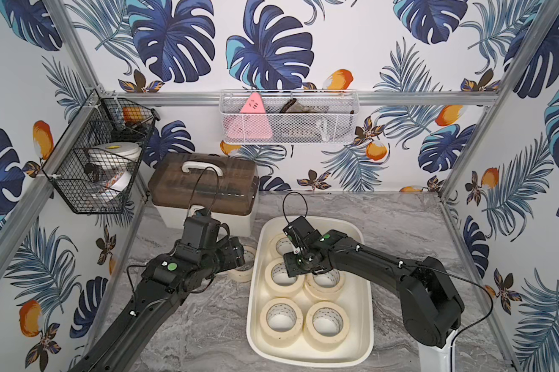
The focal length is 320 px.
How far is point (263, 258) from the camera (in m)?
1.007
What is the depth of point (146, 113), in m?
0.962
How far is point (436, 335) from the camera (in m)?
0.514
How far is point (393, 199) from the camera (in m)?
1.217
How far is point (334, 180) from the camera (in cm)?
122.0
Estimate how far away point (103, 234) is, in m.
1.016
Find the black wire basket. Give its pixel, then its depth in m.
(95, 170), 0.958 m
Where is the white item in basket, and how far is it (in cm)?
(118, 160), 81.9 cm
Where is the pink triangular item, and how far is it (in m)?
(252, 124), 0.886 m
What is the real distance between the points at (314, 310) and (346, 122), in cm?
56.5
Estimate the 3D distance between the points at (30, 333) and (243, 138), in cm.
70.6
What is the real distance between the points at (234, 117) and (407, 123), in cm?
55.6
